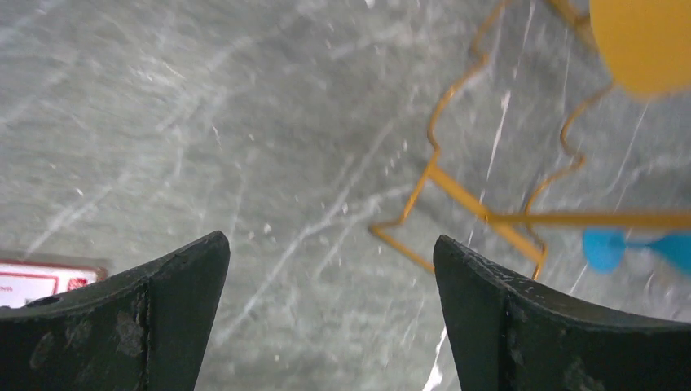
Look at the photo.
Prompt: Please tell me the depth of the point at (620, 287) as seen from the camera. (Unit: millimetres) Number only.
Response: 431

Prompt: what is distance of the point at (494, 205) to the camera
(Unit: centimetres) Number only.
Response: 35.9

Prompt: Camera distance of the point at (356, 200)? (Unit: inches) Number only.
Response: 11.9

